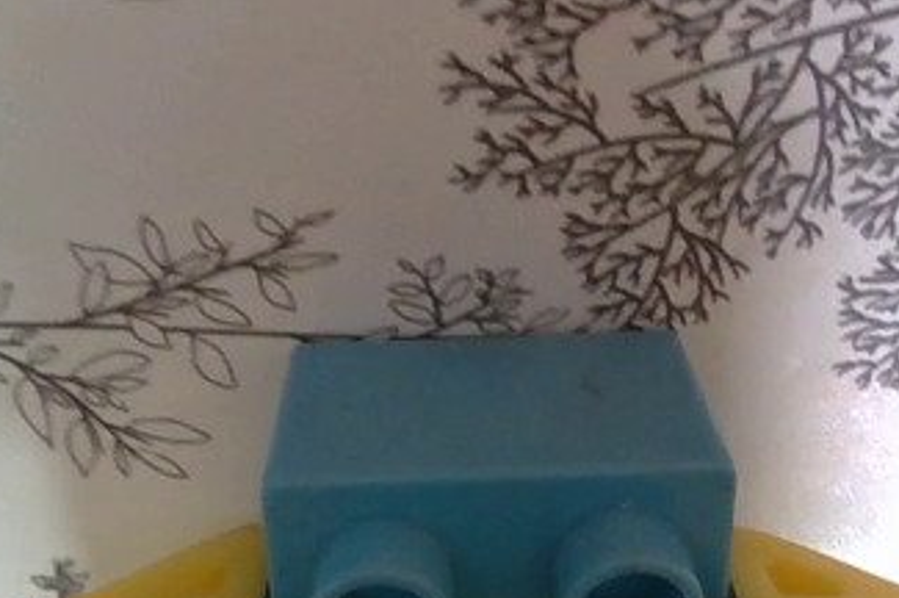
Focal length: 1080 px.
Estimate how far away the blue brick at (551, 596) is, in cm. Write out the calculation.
Physical span ≈ 3.3 cm
Endpoints: (269, 596), (728, 596)
Apparent span = 728 − 269 = 459 px
Depth = focal length × physical span ÷ apparent span = 1080 × 3.3 ÷ 459 = 7.8 cm
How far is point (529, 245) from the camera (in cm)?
8.6
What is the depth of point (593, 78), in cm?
8.1
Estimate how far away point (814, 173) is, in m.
0.09
